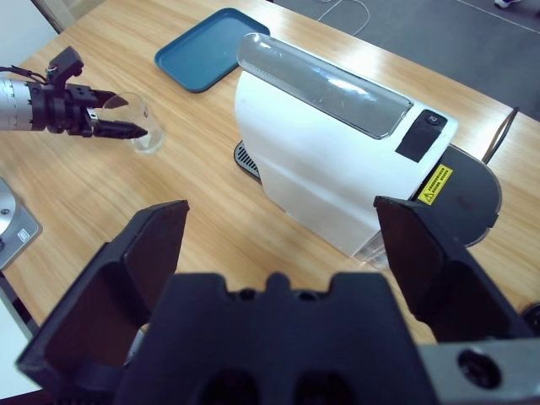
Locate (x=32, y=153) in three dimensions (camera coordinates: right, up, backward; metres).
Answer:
(-0.494, 0.122, -0.494)

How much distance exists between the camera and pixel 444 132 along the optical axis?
0.19 metres

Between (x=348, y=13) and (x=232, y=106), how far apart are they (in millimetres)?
1722

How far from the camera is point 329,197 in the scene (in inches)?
10.32

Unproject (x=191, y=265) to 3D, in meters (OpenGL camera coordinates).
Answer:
(-0.133, -0.080, -0.393)

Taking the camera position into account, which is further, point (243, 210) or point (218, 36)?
point (218, 36)

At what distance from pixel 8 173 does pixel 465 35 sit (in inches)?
89.28

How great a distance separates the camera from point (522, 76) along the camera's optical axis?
139.1 cm

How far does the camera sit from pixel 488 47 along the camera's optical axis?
148.2cm

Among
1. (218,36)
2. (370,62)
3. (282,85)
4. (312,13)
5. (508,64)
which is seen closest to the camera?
(282,85)

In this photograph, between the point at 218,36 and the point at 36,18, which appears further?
the point at 36,18

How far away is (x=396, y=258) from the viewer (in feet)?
0.33

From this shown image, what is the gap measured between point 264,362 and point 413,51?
6.449ft

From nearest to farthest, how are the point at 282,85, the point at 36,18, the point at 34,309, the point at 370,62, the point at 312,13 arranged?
1. the point at 282,85
2. the point at 34,309
3. the point at 370,62
4. the point at 36,18
5. the point at 312,13

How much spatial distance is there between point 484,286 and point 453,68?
1.90m

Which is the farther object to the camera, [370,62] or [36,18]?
[36,18]

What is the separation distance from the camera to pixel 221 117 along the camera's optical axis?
492 millimetres

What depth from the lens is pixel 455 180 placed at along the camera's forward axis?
234 millimetres

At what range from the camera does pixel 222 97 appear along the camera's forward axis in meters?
0.51

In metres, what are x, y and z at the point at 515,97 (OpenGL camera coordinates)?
(1.326, 0.650, -1.343)

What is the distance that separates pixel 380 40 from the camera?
1.56 metres

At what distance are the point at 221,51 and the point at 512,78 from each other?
1.75 metres

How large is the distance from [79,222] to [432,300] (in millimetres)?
528
